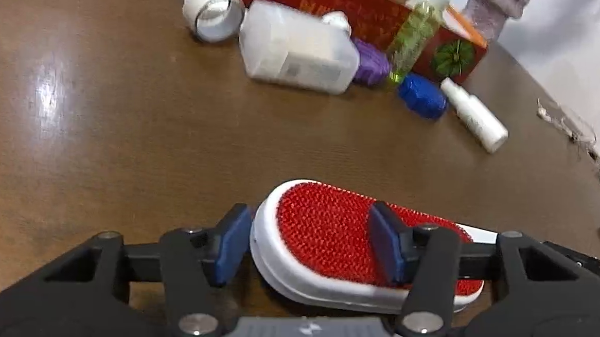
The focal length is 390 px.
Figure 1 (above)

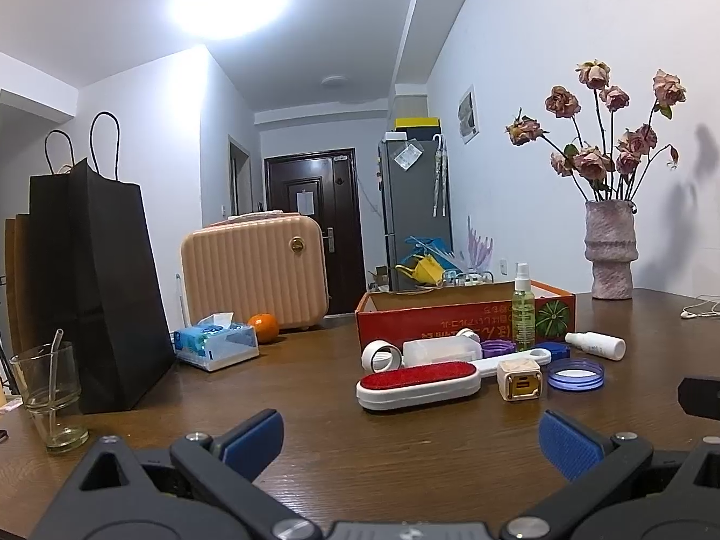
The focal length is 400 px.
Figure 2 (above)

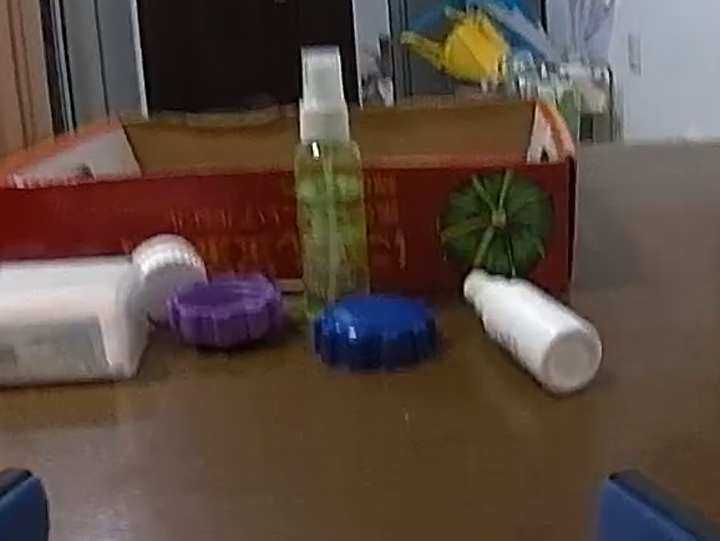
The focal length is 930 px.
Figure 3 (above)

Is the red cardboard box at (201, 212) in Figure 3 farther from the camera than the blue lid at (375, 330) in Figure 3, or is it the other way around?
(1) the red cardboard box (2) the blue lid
(1)
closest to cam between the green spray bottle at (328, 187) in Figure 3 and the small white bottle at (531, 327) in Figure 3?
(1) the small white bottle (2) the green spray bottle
(1)
